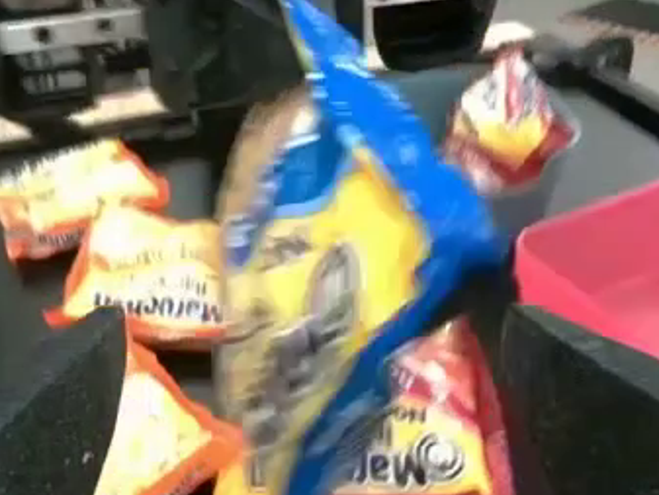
**Where do I need to move, side to side and up and down, to be pointing at the red packet @ (401,452), in metres? No need to be exact. Just the number. Count left and up as positive.**
[-0.04, -0.13]

**How far does the TCP still need to travel forward to reach the level of the red packet @ (401,452), in metres? No need to be exact. Just the number.**
0.13

